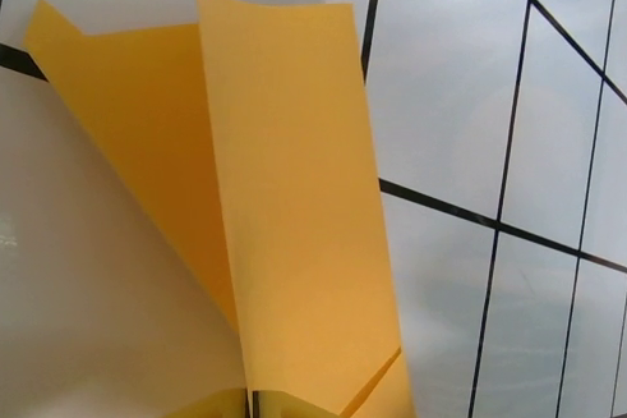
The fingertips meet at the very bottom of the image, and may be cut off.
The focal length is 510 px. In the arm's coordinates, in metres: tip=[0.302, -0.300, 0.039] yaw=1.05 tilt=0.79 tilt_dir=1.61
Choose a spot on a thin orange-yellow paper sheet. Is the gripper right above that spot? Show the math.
Thin orange-yellow paper sheet: pixel (229, 119)
Going straight down, the gripper lands at: (168, 373)
Gap right in the picture ≈ 0.015 m
Gap up in the picture ≈ 0.058 m
Picture right, in the arm's axes = (cos(yaw), sin(yaw)) = (cos(1.05), sin(1.05)) = (0.498, 0.867)
Picture up, in the arm's axes = (-sin(yaw), cos(yaw)) = (-0.867, 0.498)
Move = gap right * picture right + gap up * picture up = 0.015 * (0.498, 0.867) + 0.058 * (-0.867, 0.498) = (-0.043, 0.042) m
Target = tip + move = (0.302, -0.300) + (-0.043, 0.042) = (0.259, -0.258) m
Distance to move = sqrt((-0.043)^2 + 0.042^2) = 0.060 m
Lined up (within 0.02 m)? 0.060 >= 0.02, so no
